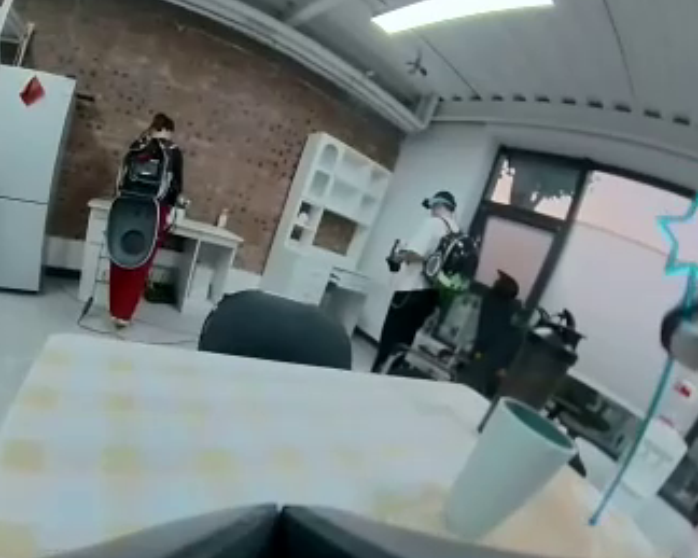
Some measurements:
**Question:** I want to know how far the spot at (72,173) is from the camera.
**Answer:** Approx. 2.05 meters.

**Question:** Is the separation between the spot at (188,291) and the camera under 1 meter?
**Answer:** Nope.

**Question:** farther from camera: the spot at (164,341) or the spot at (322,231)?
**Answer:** The spot at (322,231).

